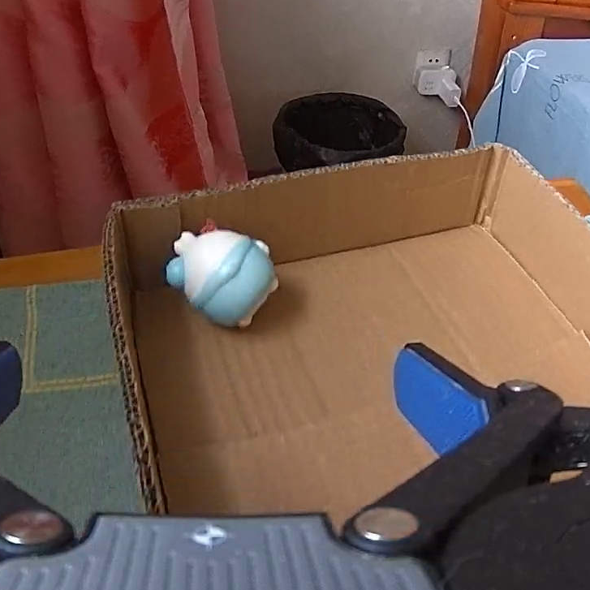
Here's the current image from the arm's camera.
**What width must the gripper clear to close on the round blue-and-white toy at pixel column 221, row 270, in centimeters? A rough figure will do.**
It measures about 5 cm.

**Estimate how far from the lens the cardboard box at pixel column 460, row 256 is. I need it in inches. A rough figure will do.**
14 in.

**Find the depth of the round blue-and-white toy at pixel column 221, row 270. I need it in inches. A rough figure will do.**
Looks like 12 in.

